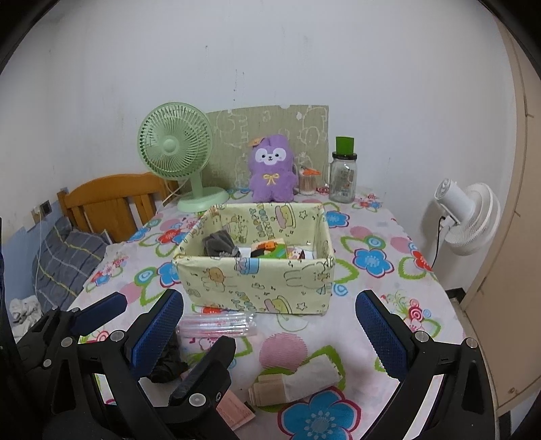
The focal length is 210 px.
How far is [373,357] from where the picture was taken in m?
0.20

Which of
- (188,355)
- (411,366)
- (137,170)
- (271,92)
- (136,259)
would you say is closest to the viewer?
(411,366)

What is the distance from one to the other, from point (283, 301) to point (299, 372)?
92 millimetres

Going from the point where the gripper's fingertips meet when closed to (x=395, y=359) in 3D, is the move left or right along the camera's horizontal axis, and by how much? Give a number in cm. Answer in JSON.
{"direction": "right", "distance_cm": 4.9}

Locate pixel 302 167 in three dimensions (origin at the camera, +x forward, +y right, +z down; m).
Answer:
(0.669, 0.112, -0.217)

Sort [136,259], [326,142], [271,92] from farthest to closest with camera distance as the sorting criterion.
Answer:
[326,142] > [271,92] > [136,259]

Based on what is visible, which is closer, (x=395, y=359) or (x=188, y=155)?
(x=395, y=359)

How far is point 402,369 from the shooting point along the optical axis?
2.11 inches

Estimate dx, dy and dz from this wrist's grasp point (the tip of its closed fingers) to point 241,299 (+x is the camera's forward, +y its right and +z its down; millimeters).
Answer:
(127, -37, 49)

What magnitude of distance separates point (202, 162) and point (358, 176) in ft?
1.69

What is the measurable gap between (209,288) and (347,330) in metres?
0.19

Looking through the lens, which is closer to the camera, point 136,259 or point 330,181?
point 136,259

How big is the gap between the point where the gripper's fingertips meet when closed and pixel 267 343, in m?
0.15

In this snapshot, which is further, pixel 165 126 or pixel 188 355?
pixel 165 126

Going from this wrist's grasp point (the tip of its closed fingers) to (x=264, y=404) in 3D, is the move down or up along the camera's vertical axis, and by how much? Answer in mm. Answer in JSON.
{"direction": "down", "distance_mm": 139}

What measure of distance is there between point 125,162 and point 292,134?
69.4cm

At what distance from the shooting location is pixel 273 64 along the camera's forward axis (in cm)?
50.2

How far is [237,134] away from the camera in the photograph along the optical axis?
0.64m

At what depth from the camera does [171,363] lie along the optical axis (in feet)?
0.60

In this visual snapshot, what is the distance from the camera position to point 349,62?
0.46 m

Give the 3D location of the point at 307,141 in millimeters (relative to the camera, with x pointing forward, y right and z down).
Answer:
(627, 127, -294)

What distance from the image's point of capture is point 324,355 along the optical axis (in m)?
0.19

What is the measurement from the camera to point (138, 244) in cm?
45.4

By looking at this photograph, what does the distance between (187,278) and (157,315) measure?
173 mm

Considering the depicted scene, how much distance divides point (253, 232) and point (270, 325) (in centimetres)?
17.1

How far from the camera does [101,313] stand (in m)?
0.11

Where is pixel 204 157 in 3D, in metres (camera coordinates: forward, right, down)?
(0.499, -0.168, -0.194)
